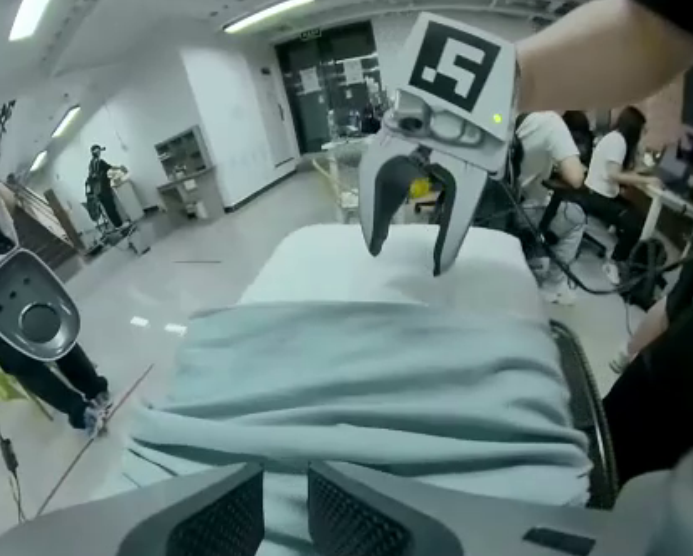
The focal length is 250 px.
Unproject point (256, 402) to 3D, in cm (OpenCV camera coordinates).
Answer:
(-6.0, 8.6, 15.2)

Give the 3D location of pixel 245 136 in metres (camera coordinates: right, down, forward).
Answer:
(-1.476, -2.319, 3.705)

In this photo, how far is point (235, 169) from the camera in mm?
3549

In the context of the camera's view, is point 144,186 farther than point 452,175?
Yes

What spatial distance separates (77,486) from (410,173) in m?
1.70

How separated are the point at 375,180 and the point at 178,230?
409.4cm

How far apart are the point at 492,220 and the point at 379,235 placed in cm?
102.9

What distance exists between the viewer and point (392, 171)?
0.821 ft

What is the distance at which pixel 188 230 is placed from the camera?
128.35 inches

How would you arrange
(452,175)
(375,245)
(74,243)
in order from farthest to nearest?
1. (74,243)
2. (375,245)
3. (452,175)

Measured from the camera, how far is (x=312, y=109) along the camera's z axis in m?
4.91

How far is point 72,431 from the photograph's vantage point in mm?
729

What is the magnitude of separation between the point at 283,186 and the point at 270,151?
0.73 m

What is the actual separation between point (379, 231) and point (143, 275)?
9.899 ft

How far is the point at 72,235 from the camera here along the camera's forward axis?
10.073 ft

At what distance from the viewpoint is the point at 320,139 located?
204.27 inches

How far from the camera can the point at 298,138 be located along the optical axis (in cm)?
522.2

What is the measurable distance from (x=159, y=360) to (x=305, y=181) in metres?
3.92

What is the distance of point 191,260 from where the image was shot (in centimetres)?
234.3

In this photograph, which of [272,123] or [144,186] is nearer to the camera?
[144,186]

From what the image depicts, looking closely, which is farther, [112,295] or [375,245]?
[112,295]

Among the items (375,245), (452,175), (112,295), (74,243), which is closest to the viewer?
(452,175)

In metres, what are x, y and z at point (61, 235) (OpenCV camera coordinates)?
(-5.298, -1.233, 3.063)
